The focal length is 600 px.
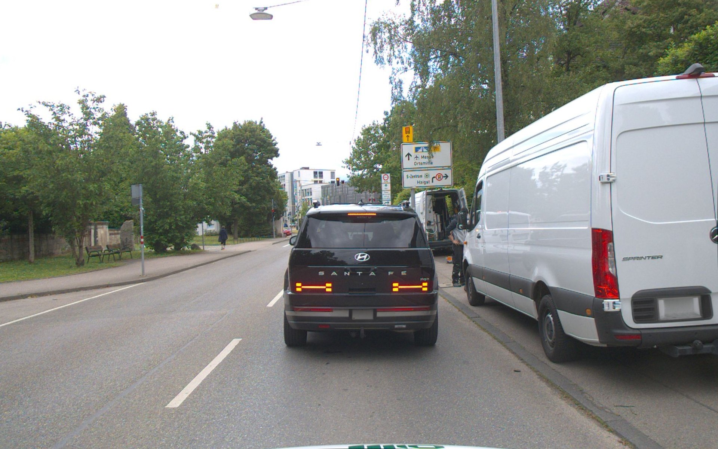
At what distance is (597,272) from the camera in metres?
5.25

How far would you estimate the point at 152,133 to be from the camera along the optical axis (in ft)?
107

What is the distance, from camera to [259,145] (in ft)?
197

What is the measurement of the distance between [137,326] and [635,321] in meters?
7.28

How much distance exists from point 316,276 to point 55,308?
8.96 metres

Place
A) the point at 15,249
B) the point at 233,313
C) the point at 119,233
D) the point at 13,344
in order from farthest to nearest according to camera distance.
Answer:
the point at 119,233 > the point at 15,249 > the point at 233,313 > the point at 13,344

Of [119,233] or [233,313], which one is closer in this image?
[233,313]

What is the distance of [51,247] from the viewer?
3386 cm

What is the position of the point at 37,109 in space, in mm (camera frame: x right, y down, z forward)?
(-12055, -3912, 22218)

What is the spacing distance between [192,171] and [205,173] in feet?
7.38

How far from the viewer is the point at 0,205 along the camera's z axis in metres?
28.4

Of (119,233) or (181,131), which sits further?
(119,233)

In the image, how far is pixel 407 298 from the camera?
21.9 ft

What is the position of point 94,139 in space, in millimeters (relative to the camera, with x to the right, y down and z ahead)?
(-10668, -3053, 23847)

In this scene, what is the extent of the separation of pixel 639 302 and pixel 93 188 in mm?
21167

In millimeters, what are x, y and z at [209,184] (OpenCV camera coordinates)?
(-9359, -2089, 36509)

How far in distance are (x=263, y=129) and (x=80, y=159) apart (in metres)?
39.0

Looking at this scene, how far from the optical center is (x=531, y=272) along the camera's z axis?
7.15 m

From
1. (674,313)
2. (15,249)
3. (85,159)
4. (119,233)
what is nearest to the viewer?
(674,313)

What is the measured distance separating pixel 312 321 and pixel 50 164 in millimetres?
18715

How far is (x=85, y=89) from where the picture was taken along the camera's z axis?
22583 millimetres

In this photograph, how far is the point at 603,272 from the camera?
17.1 feet

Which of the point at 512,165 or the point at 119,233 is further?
the point at 119,233
